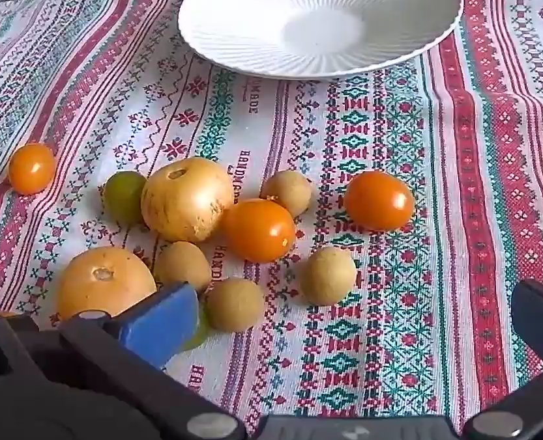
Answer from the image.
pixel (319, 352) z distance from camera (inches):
8.5
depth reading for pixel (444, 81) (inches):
12.0
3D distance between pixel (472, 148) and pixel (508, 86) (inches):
2.8
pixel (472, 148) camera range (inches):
10.5
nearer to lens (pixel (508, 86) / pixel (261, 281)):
pixel (261, 281)
